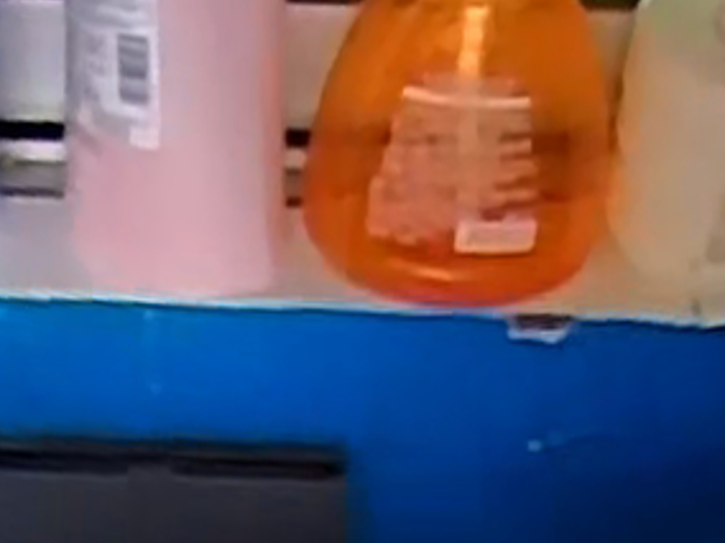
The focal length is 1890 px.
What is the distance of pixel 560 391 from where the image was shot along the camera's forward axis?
0.66 metres

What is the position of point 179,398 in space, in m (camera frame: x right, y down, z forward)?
(-0.062, 0.044, 0.646)

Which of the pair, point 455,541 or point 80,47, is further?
point 455,541

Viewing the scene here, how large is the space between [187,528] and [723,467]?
0.19m

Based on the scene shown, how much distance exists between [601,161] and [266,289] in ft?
0.42

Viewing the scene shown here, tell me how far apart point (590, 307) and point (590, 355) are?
0.02 m

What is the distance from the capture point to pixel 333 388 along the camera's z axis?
65.3 cm

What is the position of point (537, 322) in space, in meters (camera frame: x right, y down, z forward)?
(0.057, 0.017, 0.636)

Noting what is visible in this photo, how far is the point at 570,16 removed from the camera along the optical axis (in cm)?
63.8

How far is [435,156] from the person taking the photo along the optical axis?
1.961 ft

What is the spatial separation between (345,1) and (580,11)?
0.268 feet

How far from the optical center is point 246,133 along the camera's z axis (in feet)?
2.15

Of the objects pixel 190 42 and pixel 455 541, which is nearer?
pixel 190 42

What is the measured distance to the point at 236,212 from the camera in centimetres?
62.9

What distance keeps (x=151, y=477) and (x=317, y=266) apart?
9.4 cm

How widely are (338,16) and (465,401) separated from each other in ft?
0.46

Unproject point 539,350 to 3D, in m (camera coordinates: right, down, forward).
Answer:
(0.058, 0.026, 0.645)

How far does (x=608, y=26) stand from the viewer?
0.66 meters

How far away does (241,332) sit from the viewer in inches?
24.93

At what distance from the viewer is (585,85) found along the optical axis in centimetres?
67.5
